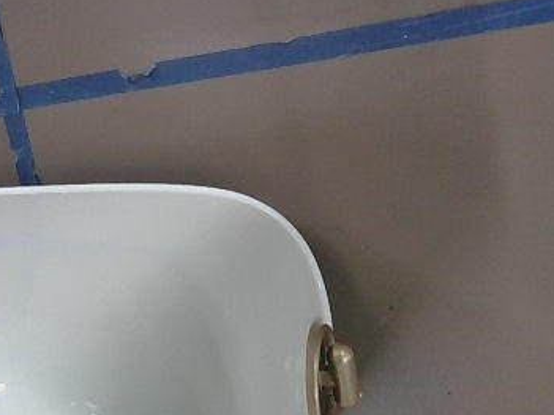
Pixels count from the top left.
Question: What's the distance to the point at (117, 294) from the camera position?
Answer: 7.7 inches

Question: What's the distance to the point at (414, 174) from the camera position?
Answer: 11.2 inches

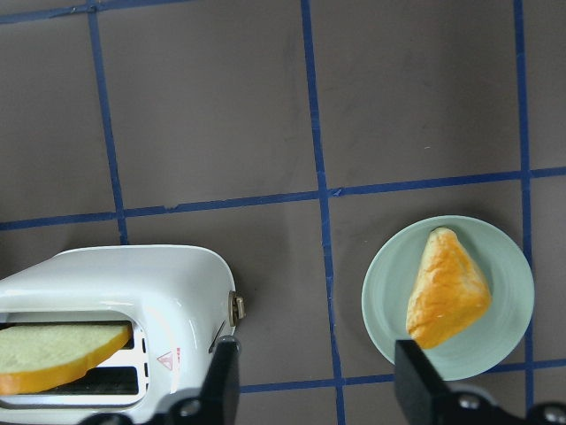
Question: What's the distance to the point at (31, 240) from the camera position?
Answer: 19.8 inches

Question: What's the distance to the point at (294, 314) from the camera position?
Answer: 20.0 inches

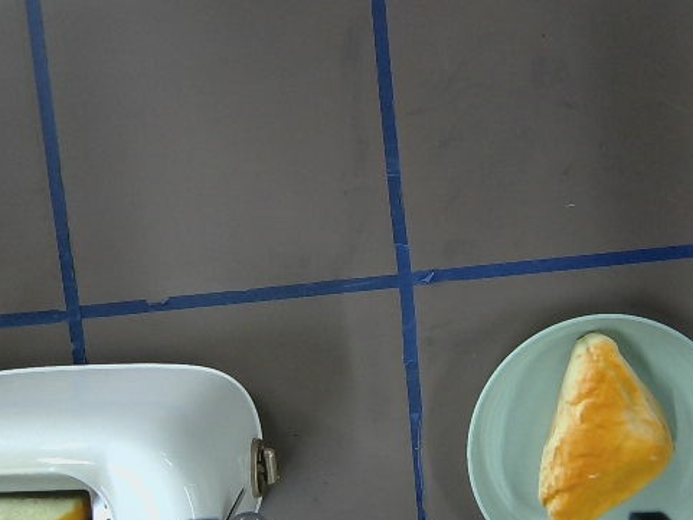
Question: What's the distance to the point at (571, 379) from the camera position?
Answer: 18.5 inches

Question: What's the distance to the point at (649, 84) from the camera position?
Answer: 18.7 inches

